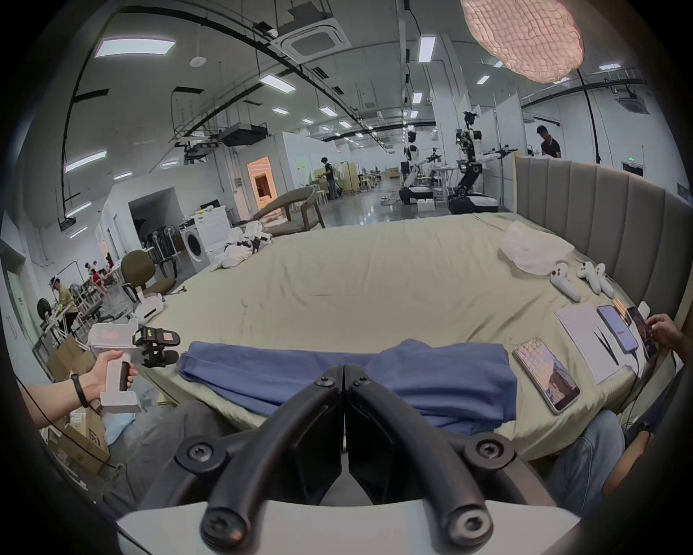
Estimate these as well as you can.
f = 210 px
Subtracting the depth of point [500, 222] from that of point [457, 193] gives 1.54 m.
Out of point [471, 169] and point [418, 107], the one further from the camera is point [418, 107].
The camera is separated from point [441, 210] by 3.16 m.
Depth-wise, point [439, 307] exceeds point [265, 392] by 0.14 m.
